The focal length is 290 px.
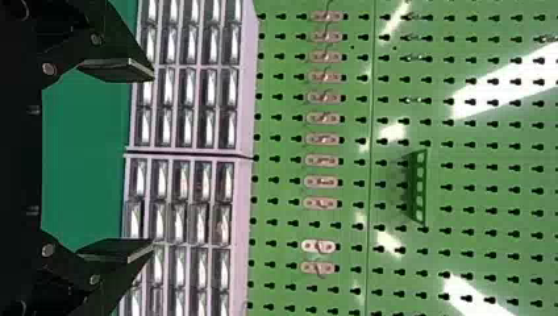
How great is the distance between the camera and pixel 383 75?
0.665 m

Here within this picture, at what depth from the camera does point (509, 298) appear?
2.042ft

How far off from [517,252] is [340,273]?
1.299 ft

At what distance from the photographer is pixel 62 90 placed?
15.43 inches

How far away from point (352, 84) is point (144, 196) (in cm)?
51.0

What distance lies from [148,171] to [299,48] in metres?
0.440

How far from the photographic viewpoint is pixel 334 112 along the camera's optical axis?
0.669 meters

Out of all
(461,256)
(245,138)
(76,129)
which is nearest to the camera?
(76,129)

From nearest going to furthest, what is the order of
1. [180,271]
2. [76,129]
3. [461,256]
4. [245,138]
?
1. [76,129]
2. [180,271]
3. [245,138]
4. [461,256]

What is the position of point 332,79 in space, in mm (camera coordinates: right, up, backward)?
(122, 192, -671)

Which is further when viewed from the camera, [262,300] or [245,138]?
[262,300]

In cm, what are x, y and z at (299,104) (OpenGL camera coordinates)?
(4.5, 13.3, -67.6)

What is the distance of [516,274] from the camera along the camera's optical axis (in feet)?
2.046

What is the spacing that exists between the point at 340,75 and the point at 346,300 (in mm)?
523

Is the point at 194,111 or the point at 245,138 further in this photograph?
the point at 245,138

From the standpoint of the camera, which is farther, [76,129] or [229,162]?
[229,162]

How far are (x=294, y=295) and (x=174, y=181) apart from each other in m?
0.381

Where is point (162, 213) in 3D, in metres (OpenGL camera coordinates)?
(-0.218, -0.098, -0.523)

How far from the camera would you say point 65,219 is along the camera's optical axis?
1.326 ft

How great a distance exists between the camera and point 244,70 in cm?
54.1

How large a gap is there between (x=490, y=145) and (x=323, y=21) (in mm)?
484

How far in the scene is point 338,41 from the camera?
2.213ft

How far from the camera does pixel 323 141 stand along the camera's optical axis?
0.667 meters
